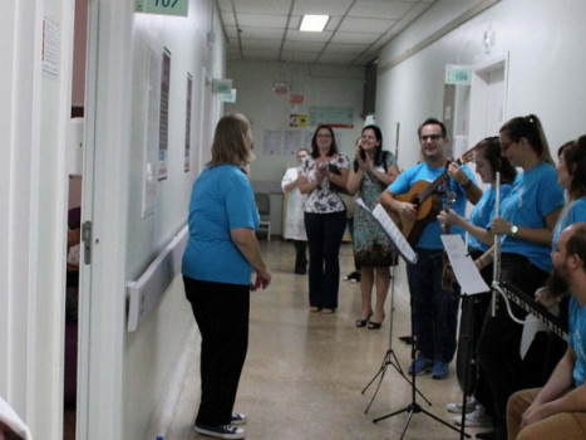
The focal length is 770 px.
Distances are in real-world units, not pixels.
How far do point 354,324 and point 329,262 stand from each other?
1.82ft

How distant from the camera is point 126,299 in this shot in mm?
2639

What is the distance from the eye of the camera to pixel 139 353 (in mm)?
3083

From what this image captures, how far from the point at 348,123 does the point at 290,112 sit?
923mm

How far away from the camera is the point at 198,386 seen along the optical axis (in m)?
4.36

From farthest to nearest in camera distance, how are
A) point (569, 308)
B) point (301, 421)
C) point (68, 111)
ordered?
1. point (301, 421)
2. point (569, 308)
3. point (68, 111)

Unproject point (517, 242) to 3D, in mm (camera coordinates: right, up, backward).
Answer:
(1013, -99, -3534)

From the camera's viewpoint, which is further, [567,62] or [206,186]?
[567,62]

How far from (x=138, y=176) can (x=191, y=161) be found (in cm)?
282

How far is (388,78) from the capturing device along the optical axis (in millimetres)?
9290

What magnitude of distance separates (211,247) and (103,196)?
2.98 ft

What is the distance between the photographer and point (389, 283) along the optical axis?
19.6 ft

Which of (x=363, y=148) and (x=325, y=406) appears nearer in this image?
(x=325, y=406)

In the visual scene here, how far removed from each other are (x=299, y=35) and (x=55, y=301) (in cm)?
776

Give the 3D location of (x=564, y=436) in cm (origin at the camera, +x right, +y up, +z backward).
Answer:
(85, -68, -245)

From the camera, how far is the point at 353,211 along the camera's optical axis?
22.2ft

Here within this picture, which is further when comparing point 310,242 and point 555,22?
point 310,242

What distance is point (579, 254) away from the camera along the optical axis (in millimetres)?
2537

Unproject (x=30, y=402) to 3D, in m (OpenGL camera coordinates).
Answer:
(-0.60, -0.42, -1.72)

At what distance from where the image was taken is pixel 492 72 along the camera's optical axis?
5.42m

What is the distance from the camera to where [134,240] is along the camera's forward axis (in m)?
2.87

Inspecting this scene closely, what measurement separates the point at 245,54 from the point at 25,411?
9.98 meters

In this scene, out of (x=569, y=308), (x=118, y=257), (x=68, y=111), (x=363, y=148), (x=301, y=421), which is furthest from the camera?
(x=363, y=148)
